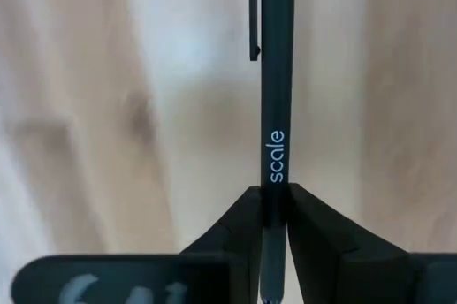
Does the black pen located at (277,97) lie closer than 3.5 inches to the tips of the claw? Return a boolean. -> true
